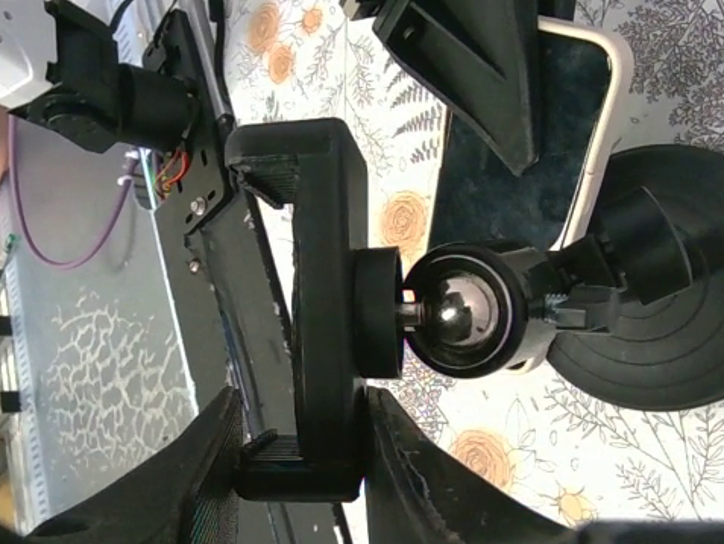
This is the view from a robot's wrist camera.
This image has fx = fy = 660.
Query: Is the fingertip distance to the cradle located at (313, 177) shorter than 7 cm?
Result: yes
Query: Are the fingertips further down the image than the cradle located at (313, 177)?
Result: yes
